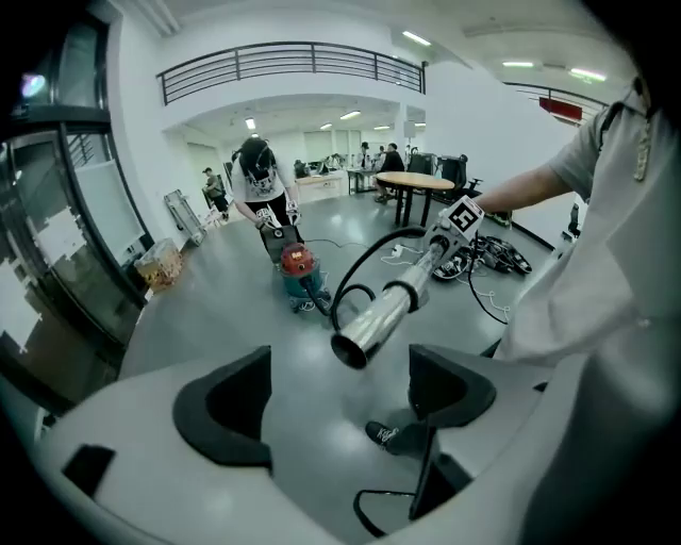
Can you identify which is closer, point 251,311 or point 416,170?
point 251,311

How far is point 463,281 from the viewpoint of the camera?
143.1 centimetres

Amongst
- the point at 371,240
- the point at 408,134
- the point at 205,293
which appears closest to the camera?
the point at 205,293

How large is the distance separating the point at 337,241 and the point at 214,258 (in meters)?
1.923

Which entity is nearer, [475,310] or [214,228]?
[475,310]

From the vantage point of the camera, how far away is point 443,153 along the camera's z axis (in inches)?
126.76

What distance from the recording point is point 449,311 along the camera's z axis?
1196 mm

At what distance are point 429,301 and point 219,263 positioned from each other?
2.626 meters

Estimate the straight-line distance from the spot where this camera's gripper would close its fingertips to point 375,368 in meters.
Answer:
1.028

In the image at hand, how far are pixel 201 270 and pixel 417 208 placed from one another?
13.155ft

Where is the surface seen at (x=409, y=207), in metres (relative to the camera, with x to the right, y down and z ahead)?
(0.899, -0.811, 1.928)

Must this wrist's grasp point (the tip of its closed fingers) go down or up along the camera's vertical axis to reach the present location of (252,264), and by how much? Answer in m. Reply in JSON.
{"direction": "up", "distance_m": 0.112}

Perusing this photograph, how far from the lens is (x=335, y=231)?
2.392 m

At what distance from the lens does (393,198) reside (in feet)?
10.748

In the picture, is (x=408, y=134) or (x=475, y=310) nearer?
(x=475, y=310)

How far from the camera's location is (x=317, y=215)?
3009 mm

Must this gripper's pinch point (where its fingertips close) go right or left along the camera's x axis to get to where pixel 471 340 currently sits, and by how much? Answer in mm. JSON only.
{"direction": "right", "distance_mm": 997}

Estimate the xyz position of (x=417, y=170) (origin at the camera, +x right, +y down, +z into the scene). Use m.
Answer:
(1.970, -2.504, 3.491)

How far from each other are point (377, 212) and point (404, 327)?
235.5 centimetres

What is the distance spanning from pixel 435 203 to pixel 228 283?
428.1 cm

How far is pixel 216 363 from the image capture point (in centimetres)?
94.2

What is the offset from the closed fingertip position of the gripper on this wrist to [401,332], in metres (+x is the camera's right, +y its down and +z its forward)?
(0.449, 0.420, 0.997)

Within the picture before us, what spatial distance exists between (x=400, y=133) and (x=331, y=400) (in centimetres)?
516.4

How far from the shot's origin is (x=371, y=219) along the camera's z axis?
2661 mm

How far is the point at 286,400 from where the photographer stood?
78.6 centimetres

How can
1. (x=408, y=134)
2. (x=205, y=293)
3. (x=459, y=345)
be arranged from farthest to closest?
(x=408, y=134)
(x=205, y=293)
(x=459, y=345)

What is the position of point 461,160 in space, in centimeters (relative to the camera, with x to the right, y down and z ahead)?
(254.2, -229.1, 251.5)
